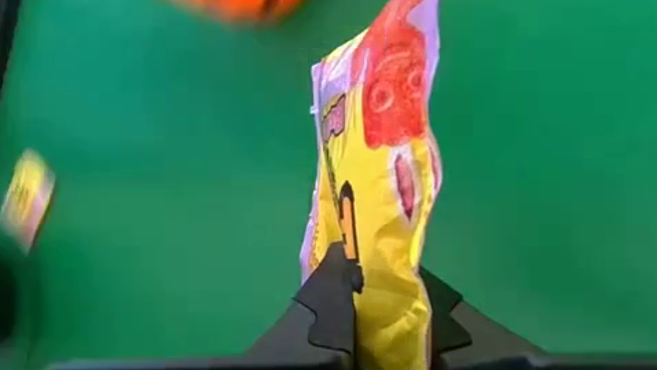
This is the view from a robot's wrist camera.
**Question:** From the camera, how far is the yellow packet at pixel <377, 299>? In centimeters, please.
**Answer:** 7.7 centimeters

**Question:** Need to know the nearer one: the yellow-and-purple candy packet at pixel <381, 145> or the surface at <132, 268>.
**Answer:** the yellow-and-purple candy packet at pixel <381, 145>

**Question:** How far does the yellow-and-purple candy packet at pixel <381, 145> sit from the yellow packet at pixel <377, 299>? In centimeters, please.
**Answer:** 2.7 centimeters

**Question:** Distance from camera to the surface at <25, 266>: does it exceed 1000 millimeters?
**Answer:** no

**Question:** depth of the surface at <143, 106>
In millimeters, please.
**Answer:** 485 millimeters

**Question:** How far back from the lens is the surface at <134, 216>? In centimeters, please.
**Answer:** 47.6 centimeters

